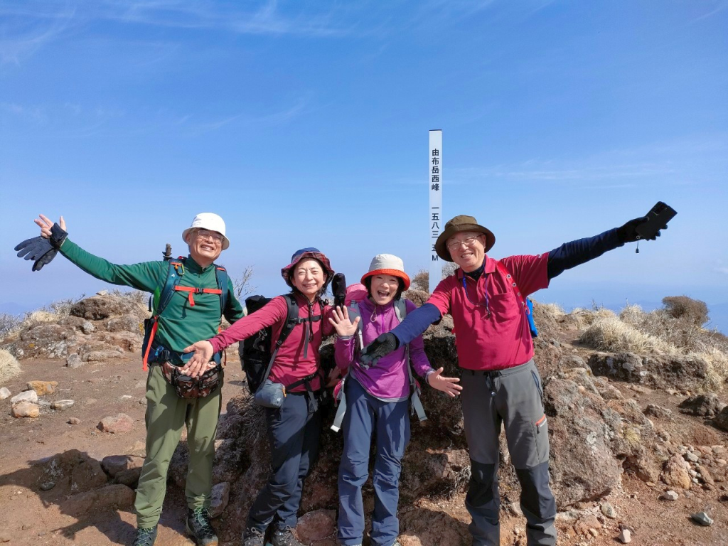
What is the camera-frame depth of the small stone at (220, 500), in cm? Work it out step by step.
Opposite edges: (221, 482), (217, 517)
True size across the view ≈ 36.6 cm
Size in the image = sqrt((221 - 217)^2 + (517 - 482)^2) = 35 px
Focal length ≈ 450 px
Distance from the camera = focal length * true size / size in the image = 450 * 36.6 / 35 = 470.6 cm
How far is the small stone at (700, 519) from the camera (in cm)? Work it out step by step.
Opposite edges: (691, 514), (712, 523)
True size across the view ≈ 22.1 cm
Size in the image = sqrt((712 - 691)^2 + (523 - 514)^2) = 23 px
Distance from the camera = focal length * true size / size in the image = 450 * 22.1 / 23 = 432.4 cm
